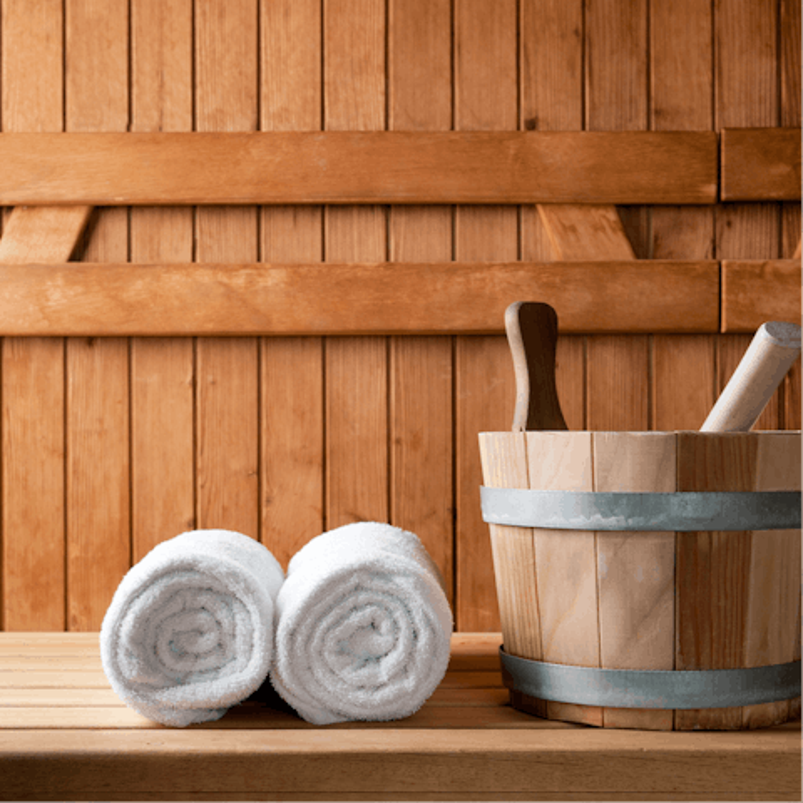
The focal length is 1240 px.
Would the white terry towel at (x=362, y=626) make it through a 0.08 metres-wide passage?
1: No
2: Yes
1: No
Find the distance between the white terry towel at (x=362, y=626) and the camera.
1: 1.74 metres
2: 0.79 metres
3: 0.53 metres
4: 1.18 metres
2: 0.79 metres
